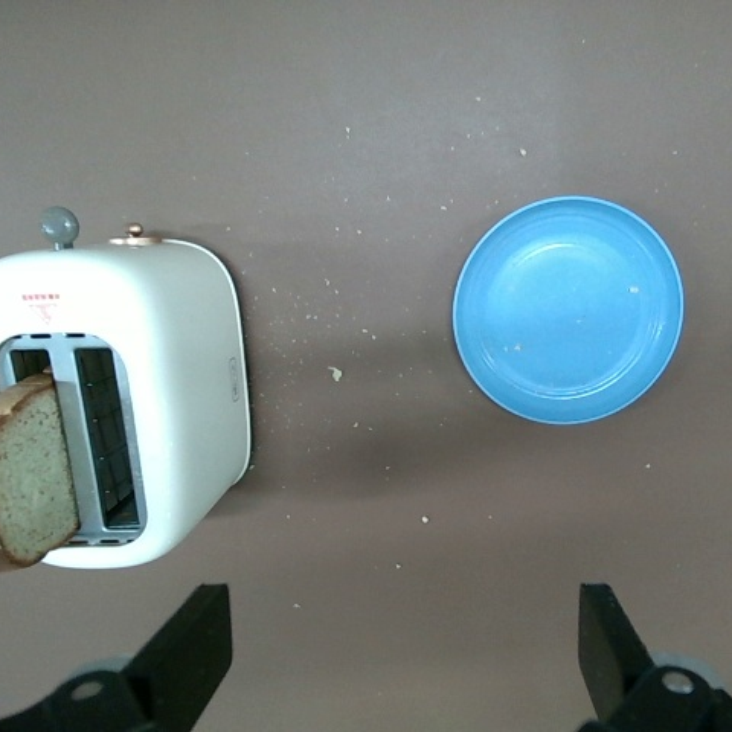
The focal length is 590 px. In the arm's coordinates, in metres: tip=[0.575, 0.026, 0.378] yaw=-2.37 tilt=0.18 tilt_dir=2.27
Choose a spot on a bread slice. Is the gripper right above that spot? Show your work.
Bread slice: pixel (14, 499)
Going straight down, the gripper lands at: (437, 328)
Gap right in the image ≈ -0.247 m
Gap up in the image ≈ -0.056 m
Image right, in the arm's axes = (cos(yaw), sin(yaw)) = (cos(-2.37), sin(-2.37)) = (-0.717, -0.697)
Image up, in the arm's axes = (-sin(yaw), cos(yaw)) = (0.697, -0.717)
Move = gap right × image right + gap up × image up = -0.247 × (-0.717, -0.697) + (-0.056) × (0.697, -0.717) = (0.138, 0.212) m
Target = tip + move = (0.575, 0.026) + (0.138, 0.212) = (0.713, 0.238) m
Length of the move = √(0.138² + 0.212²) = 0.253 m
Lined up (within 0.02 m)? 0.253 ≥ 0.02, so no
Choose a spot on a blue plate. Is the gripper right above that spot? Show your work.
Blue plate: pixel (569, 290)
Going straight down, the gripper lands at: (437, 328)
Gap right in the image ≈ 0.118 m
Gap up in the image ≈ 0.033 m
Image right, in the arm's axes = (cos(yaw), sin(yaw)) = (cos(-2.37), sin(-2.37)) = (-0.717, -0.697)
Image up, in the arm's axes = (-sin(yaw), cos(yaw)) = (0.697, -0.717)
Move = gap right × image right + gap up × image up = 0.118 × (-0.717, -0.697) + 0.033 × (0.697, -0.717) = (-0.062, -0.106) m
Target = tip + move = (0.575, 0.026) + (-0.062, -0.106) = (0.513, -0.080) m
Length of the move = √((-0.062)² + (-0.106)²) = 0.123 m
Lined up (within 0.02 m)? 0.123 ≥ 0.02, so no
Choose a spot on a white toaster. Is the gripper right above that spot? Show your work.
White toaster: pixel (131, 316)
Going straight down, the gripper lands at: (437, 328)
Gap right in the image ≈ -0.189 m
Gap up in the image ≈ 0.043 m
Image right, in the arm's axes = (cos(yaw), sin(yaw)) = (cos(-2.37), sin(-2.37)) = (-0.717, -0.697)
Image up, in the arm's axes = (-sin(yaw), cos(yaw)) = (0.697, -0.717)
Move = gap right × image right + gap up × image up = -0.189 × (-0.717, -0.697) + 0.043 × (0.697, -0.717) = (0.165, 0.101) m
Target = tip + move = (0.575, 0.026) + (0.165, 0.101) = (0.740, 0.127) m
Length of the move = √(0.165² + 0.101²) = 0.193 m
Lined up (within 0.02 m)? 0.193 ≥ 0.02, so no
